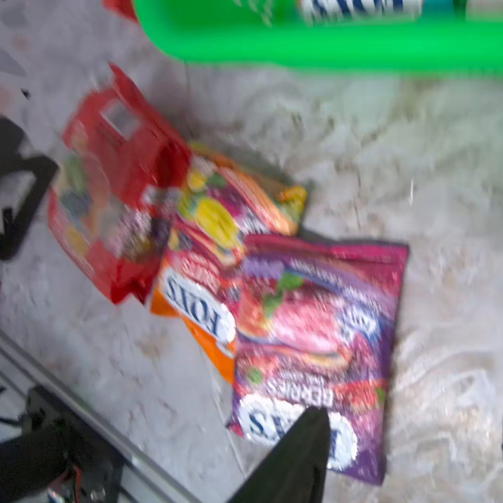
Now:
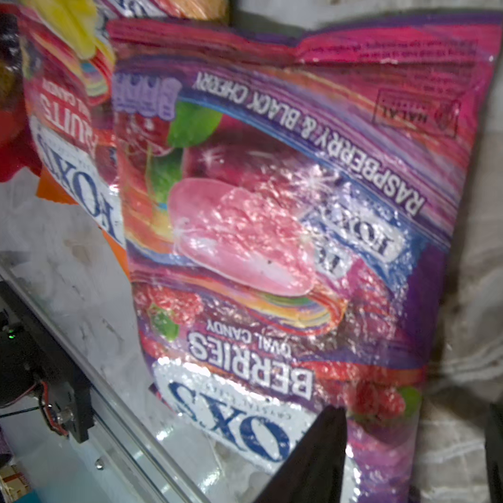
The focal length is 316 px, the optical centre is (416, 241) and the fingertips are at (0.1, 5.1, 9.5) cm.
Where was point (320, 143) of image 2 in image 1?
[344, 288]
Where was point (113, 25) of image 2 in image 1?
[245, 234]
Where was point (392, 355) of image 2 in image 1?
[373, 375]
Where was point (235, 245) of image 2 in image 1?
[304, 331]
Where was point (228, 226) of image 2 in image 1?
[302, 323]
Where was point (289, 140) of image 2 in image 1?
[332, 288]
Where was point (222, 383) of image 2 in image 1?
[283, 405]
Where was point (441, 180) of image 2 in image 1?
[388, 301]
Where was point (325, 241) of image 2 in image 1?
[344, 326]
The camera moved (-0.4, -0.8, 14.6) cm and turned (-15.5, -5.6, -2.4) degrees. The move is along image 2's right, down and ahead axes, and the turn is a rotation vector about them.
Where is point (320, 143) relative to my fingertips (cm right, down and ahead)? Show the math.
Same point in image 1: (344, 288)
Lens distortion: small, but non-square pixels can throw off triangulation
Depth by eye ~ 8.5 cm
Right of the camera ~ -2.6 cm
Down from the camera ~ -2.4 cm
Offset = (right, down, depth) - fingertips = (-2.6, -2.4, 8.5) - (0.1, 5.1, 9.5) = (-2.7, -7.5, -1.0) cm
Between the fingers? no
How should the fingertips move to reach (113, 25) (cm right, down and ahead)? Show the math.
Same point in image 1: (245, 234)
Lens distortion: small
Without the rotation = (245, 234) rotated by (15.5, 5.6, 2.4) degrees = (279, 142)
Shift in x = 279 - 113 = 166 px
Pixels from centre = 279 - 416 = -137 px
Depth = (focal length * move right - pixels from centre * move ahead) / shift = (316 * (-0.4) - (-137) * 14.6) / 166 = (-126.4 - (-2000.2)) / 166 = 1873.8 / 166 = 11.3 cm
Right of the camera ~ -10.9 cm
Down from the camera ~ -7.2 cm
Offset = (right, down, depth) - fingertips = (-10.9, -7.2, 11.3) - (0.1, 5.1, 9.5) = (-11.0, -12.3, 1.8) cm
Between the fingers? no
